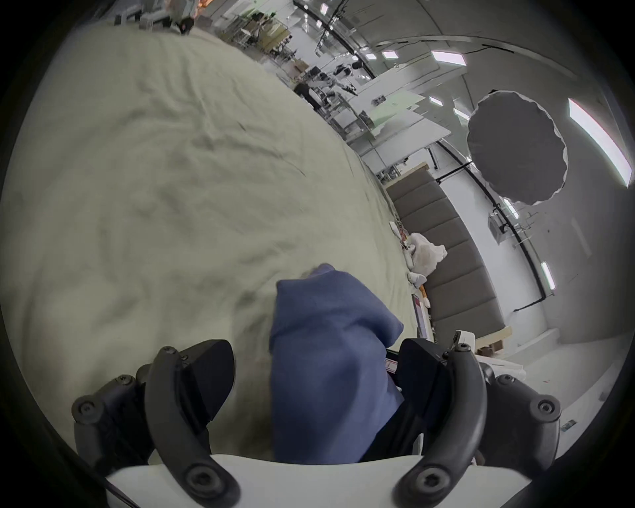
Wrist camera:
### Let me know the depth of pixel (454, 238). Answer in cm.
81.4

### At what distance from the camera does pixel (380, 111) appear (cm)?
311.2

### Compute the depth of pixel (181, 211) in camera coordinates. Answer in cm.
11.2

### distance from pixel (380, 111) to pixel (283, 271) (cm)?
447.1

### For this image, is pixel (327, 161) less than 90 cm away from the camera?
yes

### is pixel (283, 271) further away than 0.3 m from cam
no

